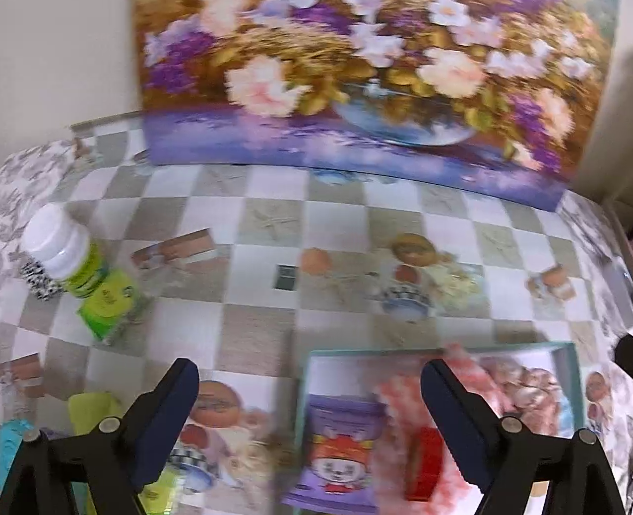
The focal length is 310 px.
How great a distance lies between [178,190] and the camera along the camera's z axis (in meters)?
0.327

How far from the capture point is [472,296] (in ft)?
0.930

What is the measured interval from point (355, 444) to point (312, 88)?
0.325 m

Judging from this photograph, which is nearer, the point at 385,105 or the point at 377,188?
the point at 385,105

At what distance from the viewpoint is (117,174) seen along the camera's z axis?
0.342 meters

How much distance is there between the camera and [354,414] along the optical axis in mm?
204

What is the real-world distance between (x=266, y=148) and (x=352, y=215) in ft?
0.419

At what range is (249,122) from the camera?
0.314 m

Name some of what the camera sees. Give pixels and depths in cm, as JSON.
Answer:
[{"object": "white-capped bottle", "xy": [61, 251], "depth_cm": 18.6}, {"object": "purple cartoon packet", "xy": [339, 450], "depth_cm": 16.9}]

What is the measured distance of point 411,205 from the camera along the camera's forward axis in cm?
33.7

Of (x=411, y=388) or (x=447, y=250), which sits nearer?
(x=411, y=388)

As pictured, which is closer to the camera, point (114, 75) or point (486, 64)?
point (486, 64)

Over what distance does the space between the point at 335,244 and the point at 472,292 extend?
15.1 centimetres

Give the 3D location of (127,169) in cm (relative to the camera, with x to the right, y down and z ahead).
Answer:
(-25.6, -12.6, 34.6)

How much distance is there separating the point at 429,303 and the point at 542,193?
272 millimetres

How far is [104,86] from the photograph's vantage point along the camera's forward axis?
33.8 centimetres

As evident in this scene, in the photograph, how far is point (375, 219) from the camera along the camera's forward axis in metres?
0.322

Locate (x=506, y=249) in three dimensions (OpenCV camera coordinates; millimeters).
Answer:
(231, -13, 318)
